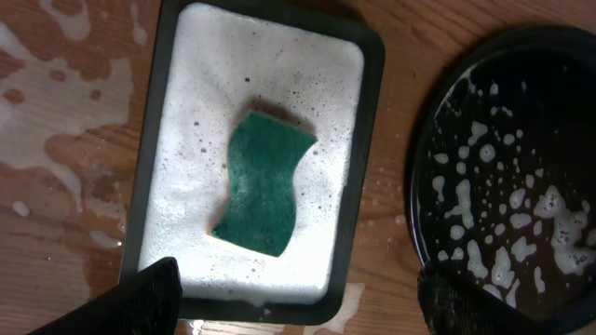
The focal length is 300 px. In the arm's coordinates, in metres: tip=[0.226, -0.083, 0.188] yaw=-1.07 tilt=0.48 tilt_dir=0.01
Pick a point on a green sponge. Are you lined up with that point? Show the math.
Green sponge: pixel (264, 182)
Where the gripper would land: (251, 198)
Gap right in the image ≈ 0.011 m
Gap up in the image ≈ 0.013 m
Image right, in the arm's axes = (cos(yaw), sin(yaw)) = (cos(-1.07), sin(-1.07)) = (0.480, -0.877)
Image up, in the arm's axes = (-sin(yaw), cos(yaw)) = (0.877, 0.480)
Move = gap right * image right + gap up * image up = 0.011 * (0.480, -0.877) + 0.013 * (0.877, 0.480) = (0.017, -0.003) m
New position = tip + move = (0.226, -0.083) + (0.017, -0.003) = (0.243, -0.086) m
Distance to move = sqrt(0.017^2 + (-0.003)^2) = 0.017 m
Lined up (within 0.02 m)? 0.017 < 0.02, so yes
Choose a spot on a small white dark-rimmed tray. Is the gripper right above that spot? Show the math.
Small white dark-rimmed tray: pixel (365, 140)
Where the gripper would land: (251, 198)
Gap right in the image ≈ 0.112 m
Gap up in the image ≈ 0.054 m
Image right, in the arm's axes = (cos(yaw), sin(yaw)) = (cos(-1.07), sin(-1.07)) = (0.480, -0.877)
Image up, in the arm's axes = (-sin(yaw), cos(yaw)) = (0.877, 0.480)
Move = gap right * image right + gap up * image up = 0.112 * (0.480, -0.877) + 0.054 * (0.877, 0.480) = (0.101, -0.072) m
New position = tip + move = (0.226, -0.083) + (0.101, -0.072) = (0.327, -0.155) m
Distance to move = sqrt(0.101^2 + (-0.072)^2) = 0.124 m
Lined up (within 0.02 m)? 0.124 >= 0.02, so no
